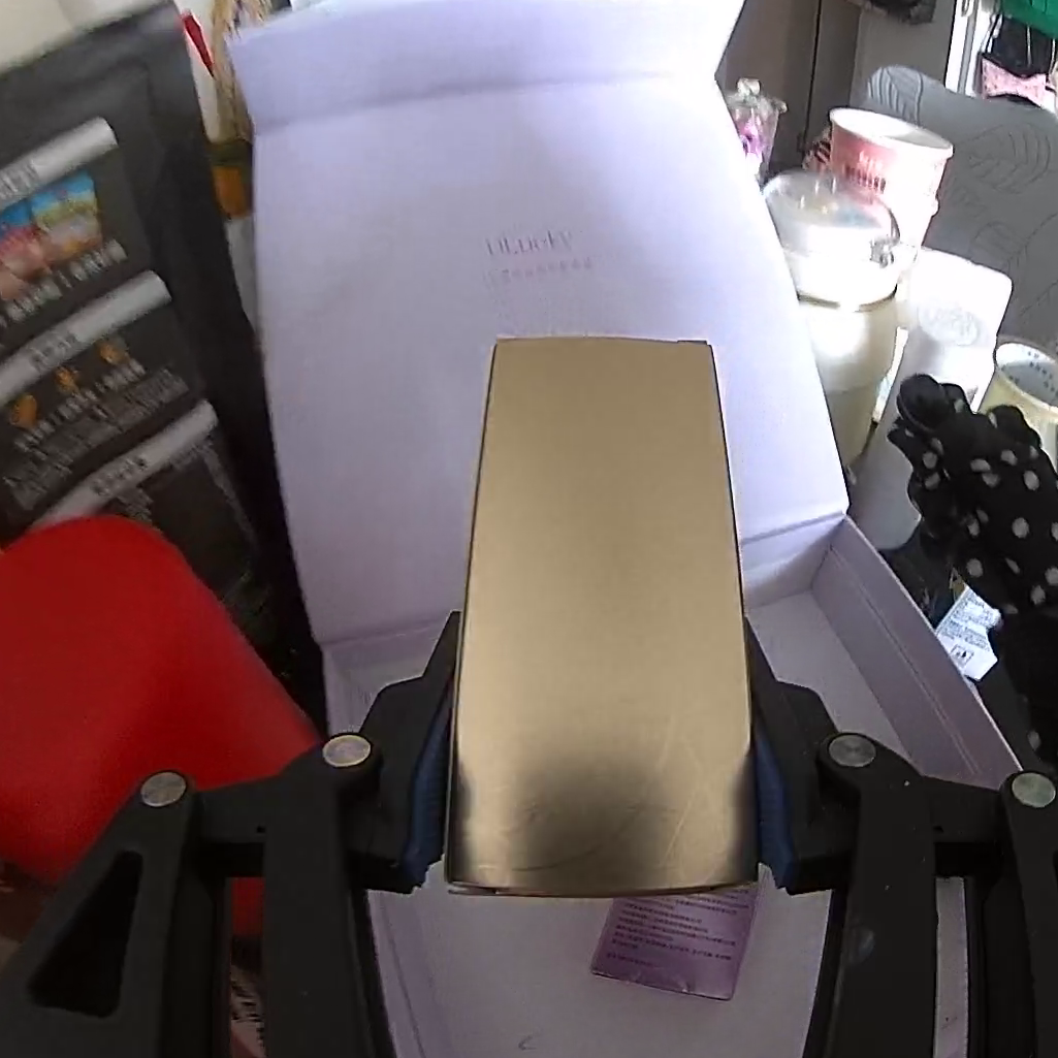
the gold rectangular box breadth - 4 cm
